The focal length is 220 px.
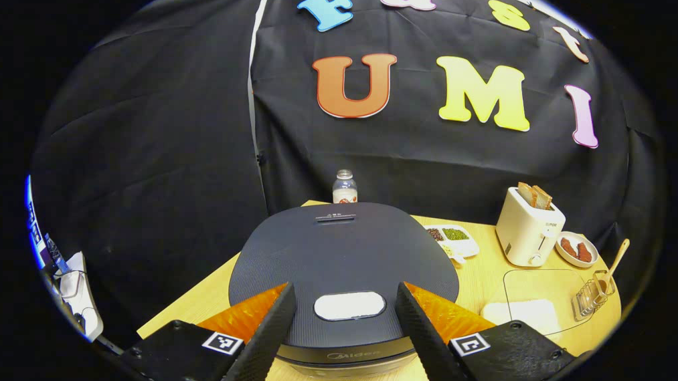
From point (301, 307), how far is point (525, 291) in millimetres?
471

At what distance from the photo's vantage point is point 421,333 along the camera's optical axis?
0.260 feet

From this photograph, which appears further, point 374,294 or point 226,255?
point 226,255

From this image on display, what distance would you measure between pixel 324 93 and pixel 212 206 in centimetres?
68.3

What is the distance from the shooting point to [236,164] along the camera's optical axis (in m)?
0.83

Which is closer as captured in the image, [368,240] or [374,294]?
[374,294]

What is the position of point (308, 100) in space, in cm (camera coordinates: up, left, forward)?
(40.4, 12.4, 77.3)

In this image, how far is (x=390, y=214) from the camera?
0.27 m

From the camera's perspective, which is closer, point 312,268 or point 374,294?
point 374,294

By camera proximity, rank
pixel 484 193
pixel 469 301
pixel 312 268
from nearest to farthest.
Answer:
pixel 312 268 → pixel 469 301 → pixel 484 193

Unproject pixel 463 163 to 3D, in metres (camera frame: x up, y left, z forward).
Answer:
(0.115, -0.432, 0.653)

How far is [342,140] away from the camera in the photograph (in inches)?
30.88

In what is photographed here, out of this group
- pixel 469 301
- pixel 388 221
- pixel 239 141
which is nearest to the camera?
pixel 388 221

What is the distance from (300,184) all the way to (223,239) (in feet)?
1.50

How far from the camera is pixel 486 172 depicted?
62.1 centimetres

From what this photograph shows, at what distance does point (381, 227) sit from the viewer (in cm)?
24.2

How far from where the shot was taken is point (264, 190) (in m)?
0.97

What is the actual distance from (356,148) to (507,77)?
692 mm

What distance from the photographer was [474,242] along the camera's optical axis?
471 mm

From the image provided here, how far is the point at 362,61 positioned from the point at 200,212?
3.036 feet

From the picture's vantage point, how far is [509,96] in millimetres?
515

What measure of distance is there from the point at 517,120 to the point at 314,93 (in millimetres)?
774

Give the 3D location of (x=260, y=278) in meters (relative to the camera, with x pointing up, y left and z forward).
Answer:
(-0.086, 0.071, 0.164)
